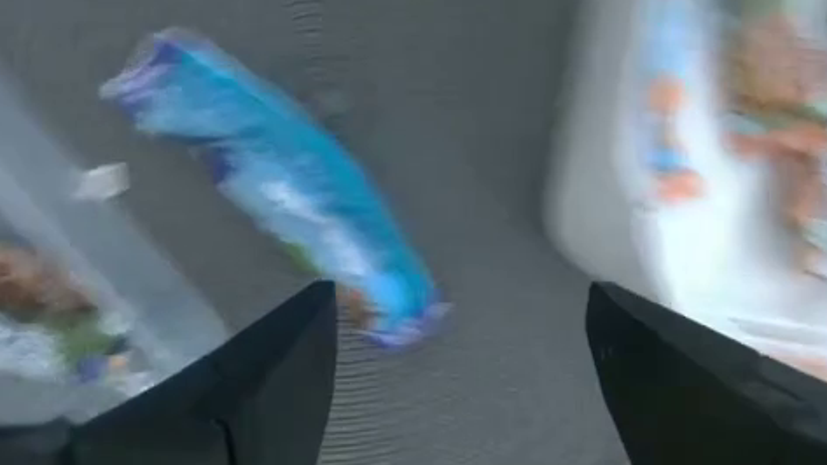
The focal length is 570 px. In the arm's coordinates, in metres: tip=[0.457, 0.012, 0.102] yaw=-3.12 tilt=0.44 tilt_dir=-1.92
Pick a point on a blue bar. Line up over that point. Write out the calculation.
Blue bar: pixel (284, 182)
Going straight down, the gripper lands at: (395, 289)
Offset right in the image ≈ -0.037 m
Offset up in the image ≈ 0.036 m
Image right, in the arm's axes = (cos(yaw), sin(yaw)) = (cos(-3.12), sin(-3.12)) = (-1.000, -0.022)
Image up, in the arm's axes = (-sin(yaw), cos(yaw)) = (0.022, -1.000)
Move = offset right × image right + offset up × image up = -0.037 × (-1.000, -0.022) + 0.036 × (0.022, -1.000) = (0.038, -0.035) m
New position = tip + move = (0.457, 0.012) + (0.038, -0.035) = (0.495, -0.023) m
Length of the move = √(0.038² + (-0.035)²) = 0.052 m
Lined up before the move (within 0.02 m)? 0.052 ≥ 0.02, so no
